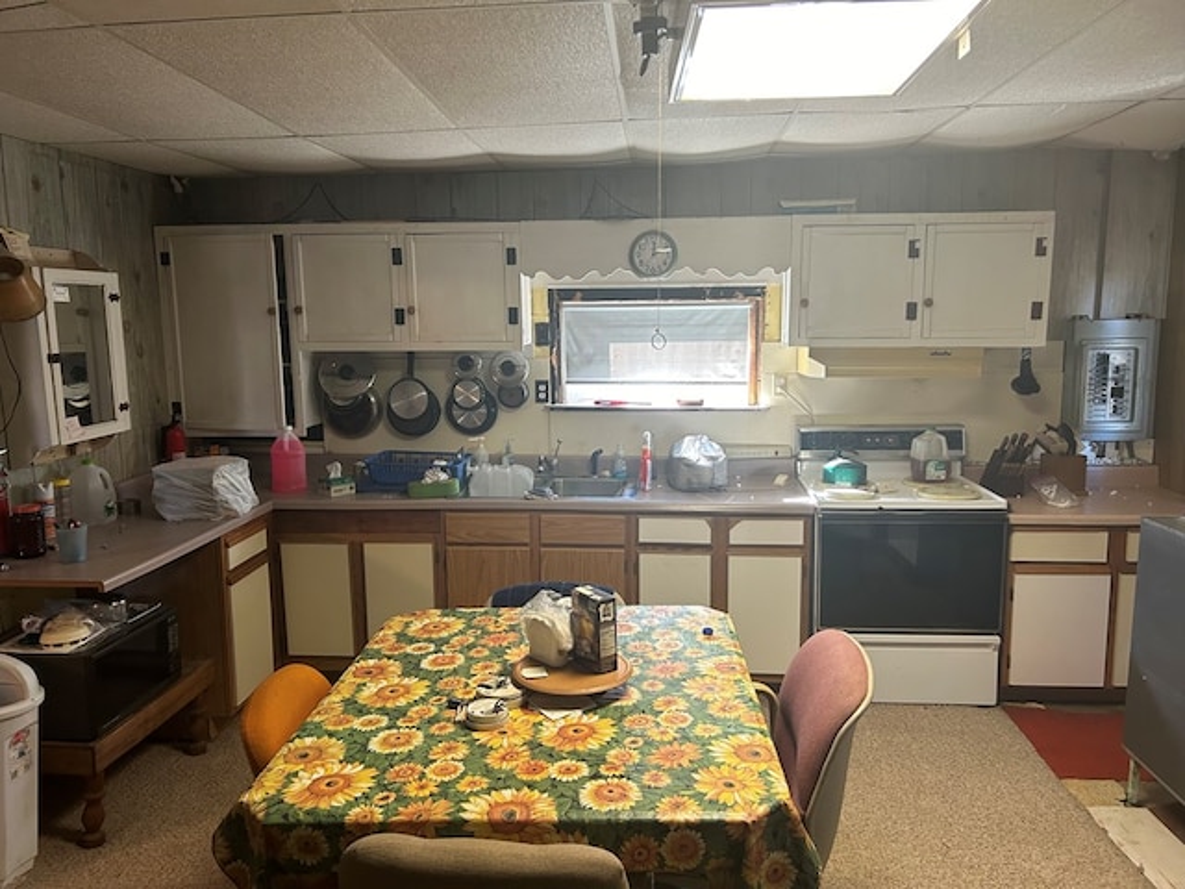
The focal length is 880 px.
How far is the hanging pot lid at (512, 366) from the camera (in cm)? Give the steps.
Edges: (490, 368), (530, 368)
Physical size: about 18.5 cm
Apparent size = 530 - 490 = 40 px
Depth = focal length * physical size / apparent size = 880 * 18.5 / 40 = 407.0 cm
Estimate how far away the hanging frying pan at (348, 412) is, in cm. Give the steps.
Edges: (324, 414), (382, 414)
Physical size: about 27.5 cm
Apparent size = 382 - 324 = 58 px
Depth = focal length * physical size / apparent size = 880 * 27.5 / 58 = 417.2 cm
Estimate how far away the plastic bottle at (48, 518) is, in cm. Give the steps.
Edges: (44, 482), (49, 550)
Physical size: about 23.3 cm
Apparent size = sqrt((49 - 44)^2 + (550 - 482)^2) = 68 px
Depth = focal length * physical size / apparent size = 880 * 23.3 / 68 = 301.5 cm
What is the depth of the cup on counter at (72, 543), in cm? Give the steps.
Edges: (72, 523), (72, 563)
Physical size: about 12.9 cm
Apparent size = 563 - 523 = 40 px
Depth = focal length * physical size / apparent size = 880 * 12.9 / 40 = 283.8 cm
